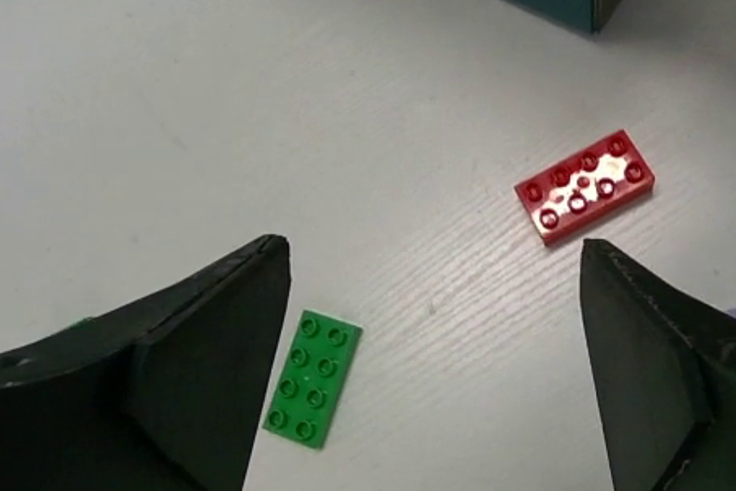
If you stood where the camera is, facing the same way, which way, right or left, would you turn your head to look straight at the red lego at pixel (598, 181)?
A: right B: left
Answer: A
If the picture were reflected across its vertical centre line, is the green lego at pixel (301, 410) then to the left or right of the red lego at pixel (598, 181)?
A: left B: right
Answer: B
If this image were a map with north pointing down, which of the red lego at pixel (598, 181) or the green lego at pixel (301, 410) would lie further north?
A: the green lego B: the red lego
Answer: A
